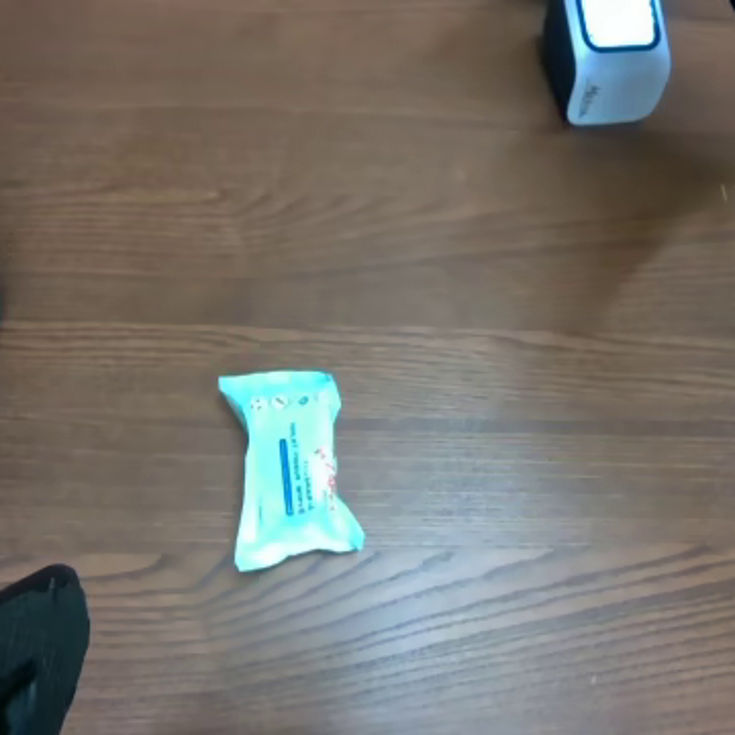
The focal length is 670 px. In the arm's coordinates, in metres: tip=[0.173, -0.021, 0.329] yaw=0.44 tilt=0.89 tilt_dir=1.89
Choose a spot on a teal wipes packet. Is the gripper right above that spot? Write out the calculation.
Teal wipes packet: pixel (297, 519)
Spot straight below the gripper: (342, 655)
Offset right in the picture ≈ -0.032 m
Offset up in the picture ≈ 0.075 m
Picture right, in the arm's axes = (cos(yaw), sin(yaw)) = (cos(0.44), sin(0.44)) = (0.905, 0.426)
Picture up, in the arm's axes = (-sin(yaw), cos(yaw)) = (-0.426, 0.905)
Move = offset right × picture right + offset up × picture up = -0.032 × (0.905, 0.426) + 0.075 × (-0.426, 0.905) = (-0.061, 0.054) m
Target = tip + move = (0.173, -0.021) + (-0.061, 0.054) = (0.112, 0.033) m
Distance to move = √((-0.061)² + 0.054²) = 0.081 m
Lined up (within 0.02 m)? 0.081 ≥ 0.02, so no
